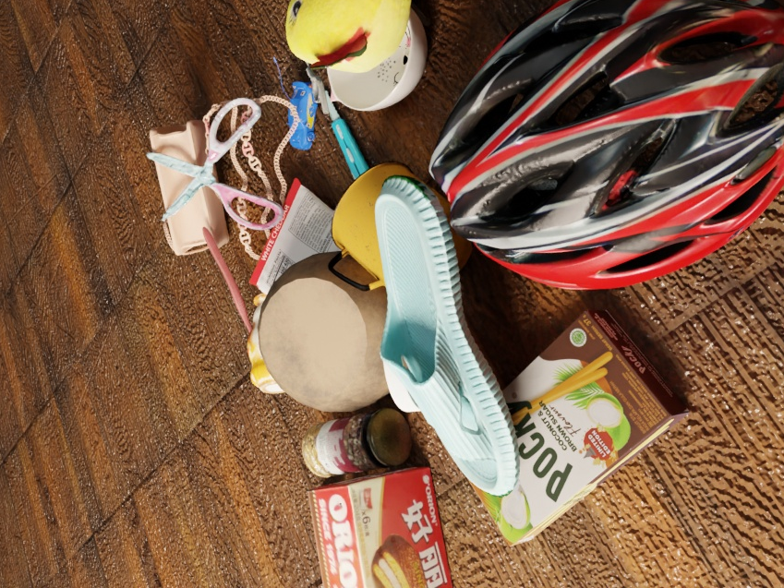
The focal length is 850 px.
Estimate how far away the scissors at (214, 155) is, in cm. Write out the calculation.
Edges: (161, 216), (283, 216)
Actual size across the line of sight ≈ 13.3 cm
Size in pixels = 283 - 161 = 122 px
Distance from the camera = focal length · actual size / size in pixels = 850 · 13.3 / 122 = 92.7 cm
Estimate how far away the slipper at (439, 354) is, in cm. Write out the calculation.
Edges: (390, 178), (492, 495)
Actual size across the line of sight ≈ 26.7 cm
Size in pixels = √((492 - 390)² + (495 - 178)²) = 333 px
Distance from the camera = focal length · actual size / size in pixels = 850 · 26.7 / 333 = 68.2 cm
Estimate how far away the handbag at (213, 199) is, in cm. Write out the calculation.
Edges: (192, 120), (221, 247)
Actual size across the line of sight ≈ 15.4 cm
Size in pixels = √((221 - 192)² + (247 - 120)²) = 130 px
Distance from the camera = focal length · actual size / size in pixels = 850 · 15.4 / 130 = 100.7 cm
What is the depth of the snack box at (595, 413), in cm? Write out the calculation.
Edges: (476, 493), (646, 357)
Actual size across the line of sight ≈ 17.8 cm
Size in pixels = √((646 - 476)² + (493 - 357)²) = 218 px
Distance from the camera = focal length · actual size / size in pixels = 850 · 17.8 / 218 = 69.4 cm
